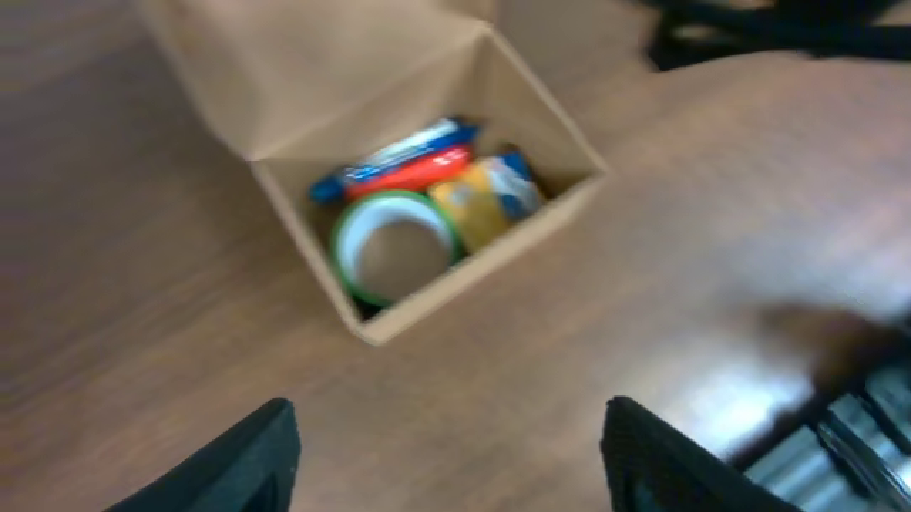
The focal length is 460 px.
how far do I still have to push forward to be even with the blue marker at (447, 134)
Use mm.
approximately 325 mm
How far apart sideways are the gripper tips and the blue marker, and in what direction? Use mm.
left 8 mm
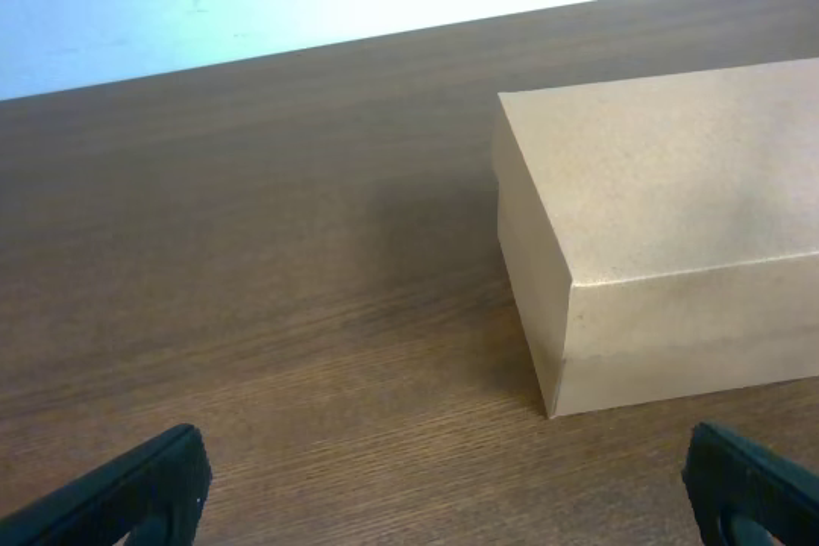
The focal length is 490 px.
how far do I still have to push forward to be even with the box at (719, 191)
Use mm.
approximately 112 mm
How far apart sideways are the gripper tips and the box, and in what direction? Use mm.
right 102 mm
